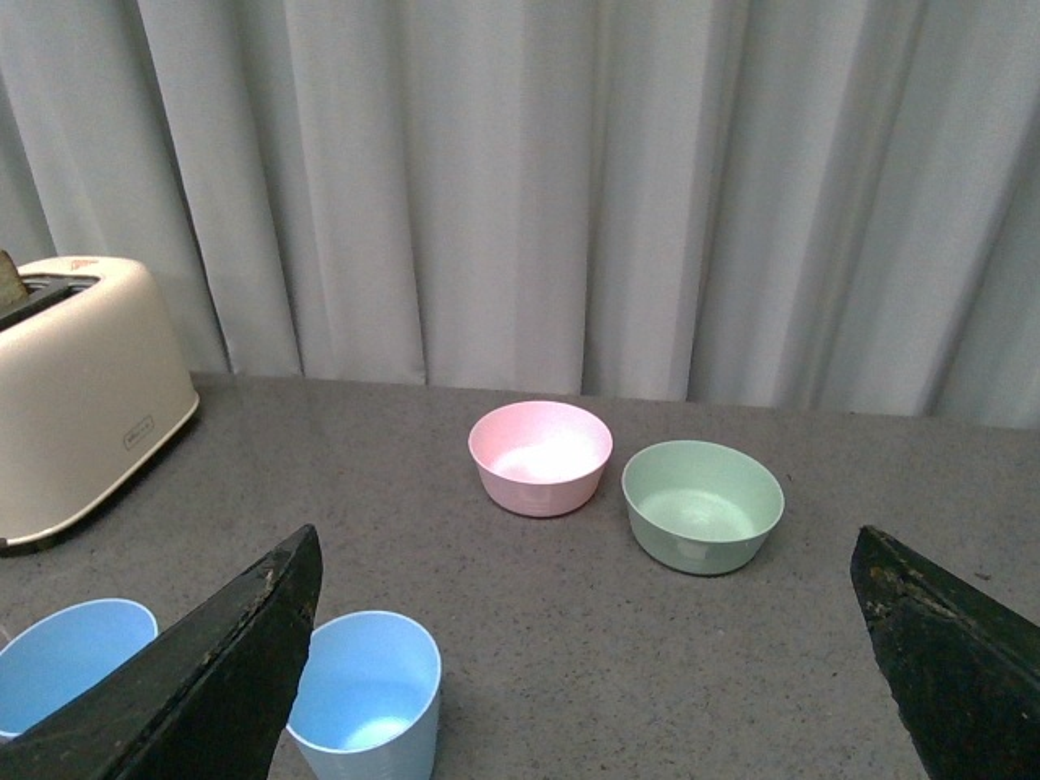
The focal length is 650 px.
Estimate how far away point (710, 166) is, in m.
0.564
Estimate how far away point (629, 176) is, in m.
0.594
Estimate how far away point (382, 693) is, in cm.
35.9
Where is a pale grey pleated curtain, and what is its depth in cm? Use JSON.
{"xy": [537, 179], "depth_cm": 57.3}
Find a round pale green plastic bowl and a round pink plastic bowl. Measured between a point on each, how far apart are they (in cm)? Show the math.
Round pale green plastic bowl: at (701, 506), depth ≈ 52.7 cm
Round pink plastic bowl: at (540, 459), depth ≈ 58.8 cm
Gap across the image ≈ 13.3 cm
Depth gap = 58.8 - 52.7 = 6.1 cm
Total distance = sqrt(gap across the image^2 + depth gap^2) = sqrt(13.3^2 + 6.1^2) = 14.6 cm
